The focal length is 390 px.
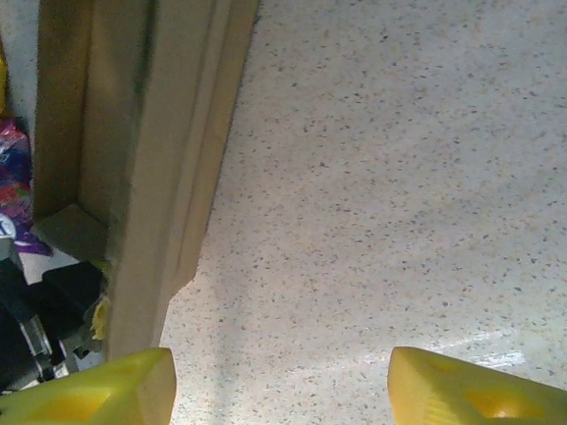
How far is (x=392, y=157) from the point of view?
29.2 centimetres

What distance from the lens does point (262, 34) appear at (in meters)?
0.313

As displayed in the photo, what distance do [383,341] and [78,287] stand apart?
9.69 inches

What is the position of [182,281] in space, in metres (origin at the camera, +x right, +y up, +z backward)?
(-0.089, -0.061, -0.336)

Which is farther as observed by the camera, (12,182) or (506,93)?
(12,182)

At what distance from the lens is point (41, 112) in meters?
0.318

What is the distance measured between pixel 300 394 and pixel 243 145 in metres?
0.234

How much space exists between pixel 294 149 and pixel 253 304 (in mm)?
147

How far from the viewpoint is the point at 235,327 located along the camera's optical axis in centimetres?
36.7

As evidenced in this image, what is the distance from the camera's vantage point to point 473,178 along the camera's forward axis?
0.902 ft

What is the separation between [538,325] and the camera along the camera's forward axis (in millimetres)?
274

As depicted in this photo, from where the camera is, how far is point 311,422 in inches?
13.91

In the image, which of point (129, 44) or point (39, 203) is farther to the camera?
point (39, 203)

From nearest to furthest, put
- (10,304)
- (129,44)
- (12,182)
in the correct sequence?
(10,304), (129,44), (12,182)

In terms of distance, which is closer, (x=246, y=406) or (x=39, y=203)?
(x=39, y=203)

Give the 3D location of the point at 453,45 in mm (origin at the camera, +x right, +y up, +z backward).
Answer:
(116, 114, -267)

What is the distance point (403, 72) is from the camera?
0.921 ft

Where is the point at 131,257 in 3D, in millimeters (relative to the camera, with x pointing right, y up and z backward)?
(-92, -27, -230)

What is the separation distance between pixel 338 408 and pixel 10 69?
0.493 meters

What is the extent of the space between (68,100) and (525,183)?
369 millimetres

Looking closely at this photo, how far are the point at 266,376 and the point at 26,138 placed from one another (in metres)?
0.366

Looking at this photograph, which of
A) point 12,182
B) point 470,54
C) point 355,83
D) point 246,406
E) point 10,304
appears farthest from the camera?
point 12,182

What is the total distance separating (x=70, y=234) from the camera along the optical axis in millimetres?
363
